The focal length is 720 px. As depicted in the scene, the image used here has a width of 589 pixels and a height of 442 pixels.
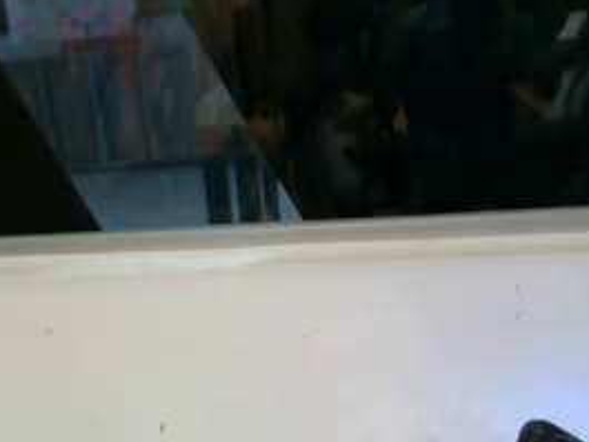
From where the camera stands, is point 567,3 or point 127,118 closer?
point 567,3

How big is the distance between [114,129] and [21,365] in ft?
0.909

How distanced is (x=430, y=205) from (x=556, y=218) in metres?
0.110

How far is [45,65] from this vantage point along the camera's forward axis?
690 millimetres

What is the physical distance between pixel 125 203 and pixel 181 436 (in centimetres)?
25.6

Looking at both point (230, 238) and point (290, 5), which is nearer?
point (290, 5)

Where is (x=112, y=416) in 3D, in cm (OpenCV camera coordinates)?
(-19.7, 21.1, 76.3)

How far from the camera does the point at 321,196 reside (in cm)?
71.1

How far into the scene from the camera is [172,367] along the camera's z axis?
2.418 feet

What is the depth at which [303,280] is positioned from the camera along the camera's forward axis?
69.7cm

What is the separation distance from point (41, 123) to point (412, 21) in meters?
0.373

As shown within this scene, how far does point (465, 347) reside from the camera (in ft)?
2.317

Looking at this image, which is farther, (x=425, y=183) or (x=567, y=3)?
(x=425, y=183)

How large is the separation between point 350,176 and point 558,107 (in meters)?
0.192

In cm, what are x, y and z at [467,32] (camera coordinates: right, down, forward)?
(14.9, -16.6, 65.4)

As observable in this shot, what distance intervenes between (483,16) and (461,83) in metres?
0.060

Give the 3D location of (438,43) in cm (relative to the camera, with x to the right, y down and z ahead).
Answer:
(12.5, -15.8, 65.8)

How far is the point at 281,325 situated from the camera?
28.07 inches

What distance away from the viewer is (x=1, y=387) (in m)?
0.762

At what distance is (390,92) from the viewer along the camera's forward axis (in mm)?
675

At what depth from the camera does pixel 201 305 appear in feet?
2.337
